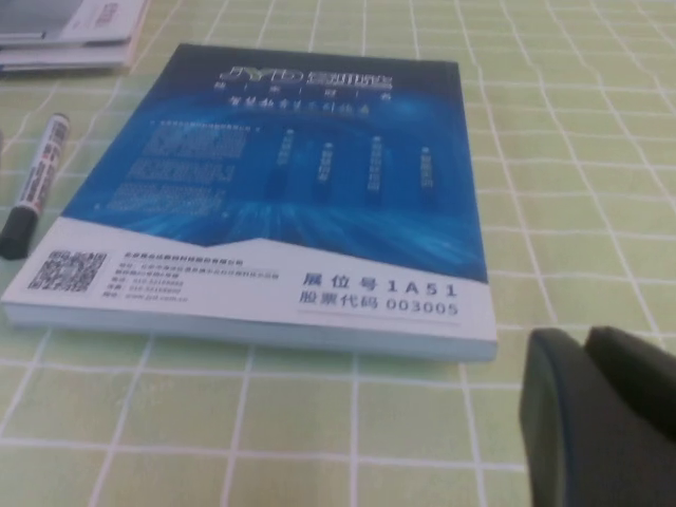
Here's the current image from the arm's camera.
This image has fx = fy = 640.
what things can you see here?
there's a blue and white book, a marker, some other printed papers or booklets in the corner, and part of a dark gripper.
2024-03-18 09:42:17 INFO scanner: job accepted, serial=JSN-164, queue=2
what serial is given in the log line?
the serial in the log is JSN-164.
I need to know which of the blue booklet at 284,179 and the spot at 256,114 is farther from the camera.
spot at 256,114
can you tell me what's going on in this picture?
a thick blue and white book lies on a pale green surface with a grid of light lines, with a marker beside it and part of a dark gripper at the lower right.
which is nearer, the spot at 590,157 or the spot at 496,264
spot at 496,264
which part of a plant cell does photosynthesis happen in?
the chloroplasts
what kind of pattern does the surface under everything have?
it has a grid of pale lines, like square tiles.
